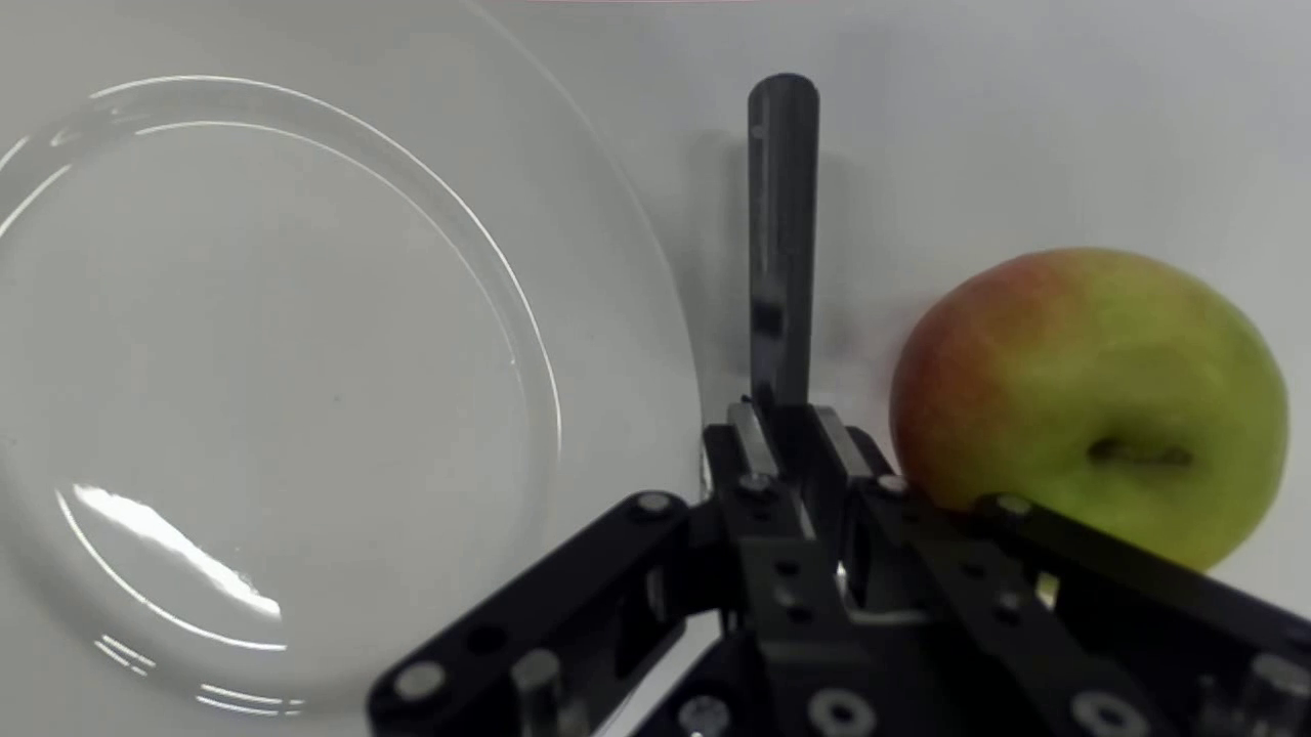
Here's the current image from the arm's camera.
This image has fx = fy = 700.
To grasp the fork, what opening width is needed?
About 1.5cm.
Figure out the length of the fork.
About 7.7cm.
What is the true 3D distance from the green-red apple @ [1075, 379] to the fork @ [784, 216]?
About 6.9cm.
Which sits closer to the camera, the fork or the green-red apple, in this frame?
The green-red apple.
